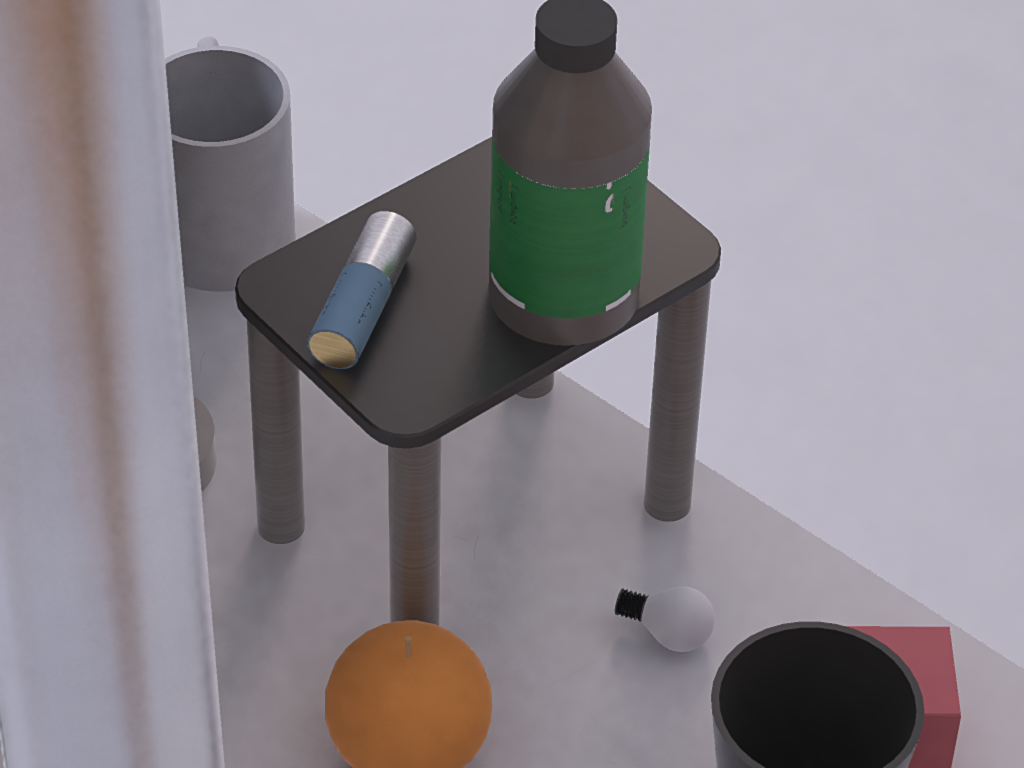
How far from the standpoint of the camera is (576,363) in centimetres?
247.9

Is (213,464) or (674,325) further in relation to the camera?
(213,464)

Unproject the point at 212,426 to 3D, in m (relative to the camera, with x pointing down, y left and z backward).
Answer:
(0.018, 0.130, -1.433)

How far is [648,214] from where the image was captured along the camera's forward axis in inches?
52.79

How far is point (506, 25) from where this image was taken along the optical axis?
9.015ft

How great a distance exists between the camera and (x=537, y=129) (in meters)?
1.218

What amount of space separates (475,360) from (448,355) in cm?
1.1

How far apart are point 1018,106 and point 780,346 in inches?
13.69

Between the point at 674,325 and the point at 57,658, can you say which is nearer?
the point at 57,658

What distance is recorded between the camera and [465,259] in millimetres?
1321

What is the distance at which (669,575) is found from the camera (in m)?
1.405

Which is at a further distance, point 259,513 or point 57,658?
point 259,513

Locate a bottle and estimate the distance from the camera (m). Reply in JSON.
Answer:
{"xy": [569, 181], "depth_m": 1.226}

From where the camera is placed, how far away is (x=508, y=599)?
1.394 metres

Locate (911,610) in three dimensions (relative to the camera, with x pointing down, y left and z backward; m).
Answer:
(0.095, -0.168, -1.394)

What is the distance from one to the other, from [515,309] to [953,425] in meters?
1.205

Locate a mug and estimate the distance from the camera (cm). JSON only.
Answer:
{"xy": [232, 175], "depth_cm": 146.6}

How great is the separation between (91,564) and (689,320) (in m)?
0.541

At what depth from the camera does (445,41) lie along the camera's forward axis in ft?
8.963
